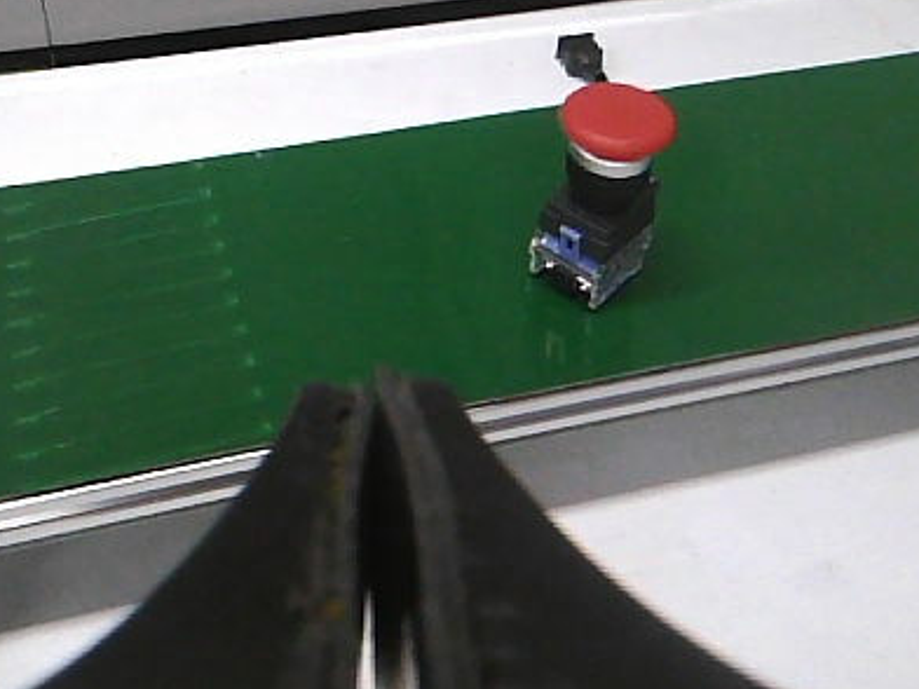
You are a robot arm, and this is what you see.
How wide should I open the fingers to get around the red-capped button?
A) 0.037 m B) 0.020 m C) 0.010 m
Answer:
A) 0.037 m
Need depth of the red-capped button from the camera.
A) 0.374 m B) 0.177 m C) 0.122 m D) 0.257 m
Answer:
A) 0.374 m
